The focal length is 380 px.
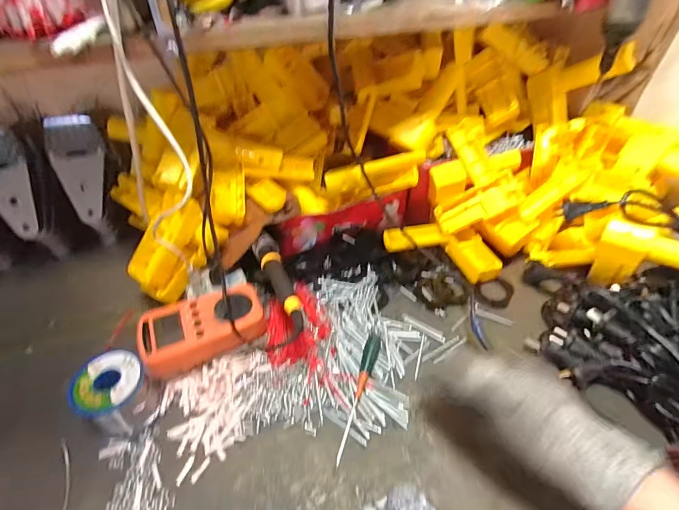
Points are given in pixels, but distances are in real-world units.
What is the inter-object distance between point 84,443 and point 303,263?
1.072ft

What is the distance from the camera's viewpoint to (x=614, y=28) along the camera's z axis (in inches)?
17.34

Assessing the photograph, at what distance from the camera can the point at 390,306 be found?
50.4cm

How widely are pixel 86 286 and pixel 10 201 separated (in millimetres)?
171

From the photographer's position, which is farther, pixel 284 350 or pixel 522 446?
pixel 284 350

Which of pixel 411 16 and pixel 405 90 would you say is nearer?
pixel 411 16

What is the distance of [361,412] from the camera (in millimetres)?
400

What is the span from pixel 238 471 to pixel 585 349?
408 mm

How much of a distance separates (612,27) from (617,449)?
457 millimetres

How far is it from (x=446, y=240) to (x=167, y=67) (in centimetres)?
41.2

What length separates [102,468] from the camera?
363 mm

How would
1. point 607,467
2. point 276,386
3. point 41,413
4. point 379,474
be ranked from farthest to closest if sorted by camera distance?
point 41,413
point 276,386
point 379,474
point 607,467

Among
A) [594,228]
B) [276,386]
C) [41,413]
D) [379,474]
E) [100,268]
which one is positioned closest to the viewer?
[379,474]

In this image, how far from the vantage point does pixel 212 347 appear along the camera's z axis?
0.398m

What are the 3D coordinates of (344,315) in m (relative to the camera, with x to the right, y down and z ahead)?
(0.006, 0.077, 0.481)

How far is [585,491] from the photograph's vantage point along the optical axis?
26.2 centimetres

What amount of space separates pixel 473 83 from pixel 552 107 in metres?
0.127

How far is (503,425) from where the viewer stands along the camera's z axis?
29.1cm

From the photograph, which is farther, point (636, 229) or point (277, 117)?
point (277, 117)

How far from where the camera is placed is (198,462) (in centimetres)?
36.9

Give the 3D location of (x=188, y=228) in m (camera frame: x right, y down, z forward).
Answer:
(-0.187, -0.032, 0.466)

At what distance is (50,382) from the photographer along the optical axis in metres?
0.482

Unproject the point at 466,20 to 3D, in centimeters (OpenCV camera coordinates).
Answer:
(14.5, -26.9, 43.3)
